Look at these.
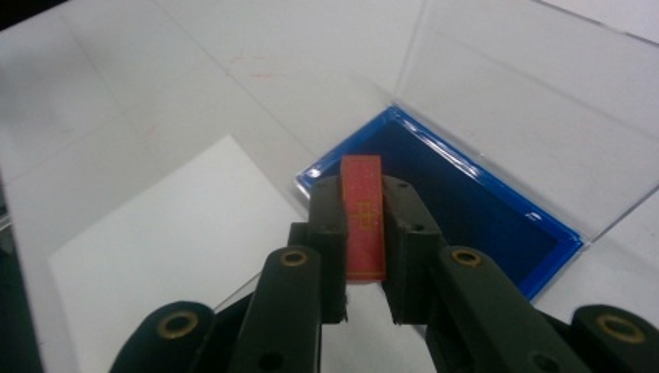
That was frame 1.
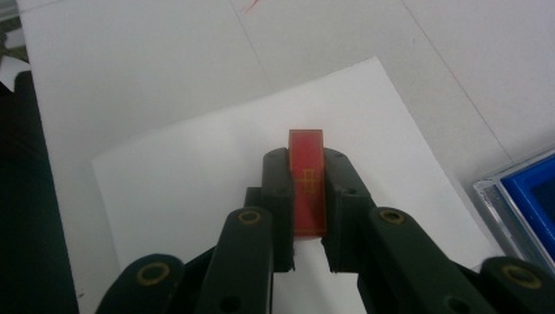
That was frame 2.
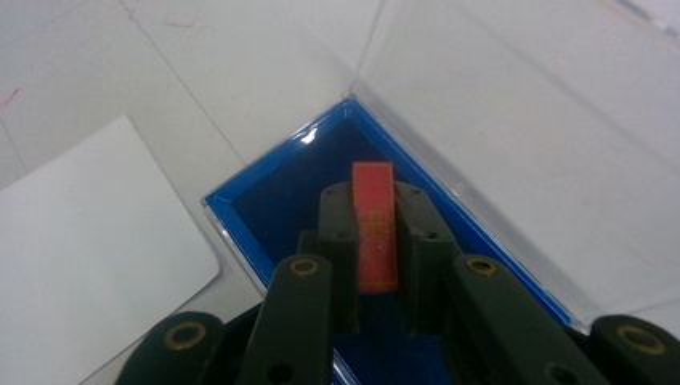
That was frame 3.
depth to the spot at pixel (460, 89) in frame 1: 244 mm
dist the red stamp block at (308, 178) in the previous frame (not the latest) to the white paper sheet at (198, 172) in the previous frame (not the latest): 58 mm
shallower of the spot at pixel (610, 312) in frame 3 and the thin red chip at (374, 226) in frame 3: the thin red chip at (374, 226) in frame 3
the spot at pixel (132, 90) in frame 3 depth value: 194 mm
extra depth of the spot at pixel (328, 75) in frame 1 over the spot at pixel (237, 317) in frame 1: 208 mm
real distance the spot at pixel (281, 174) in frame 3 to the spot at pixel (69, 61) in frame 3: 157 mm
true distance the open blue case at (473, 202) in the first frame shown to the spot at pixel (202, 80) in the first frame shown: 242 mm
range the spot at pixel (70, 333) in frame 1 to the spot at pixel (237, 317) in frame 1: 197 mm
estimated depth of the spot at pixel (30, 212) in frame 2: 122 mm
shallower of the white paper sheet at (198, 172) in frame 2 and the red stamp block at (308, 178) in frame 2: the red stamp block
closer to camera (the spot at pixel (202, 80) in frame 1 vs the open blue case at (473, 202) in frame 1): the open blue case at (473, 202) in frame 1
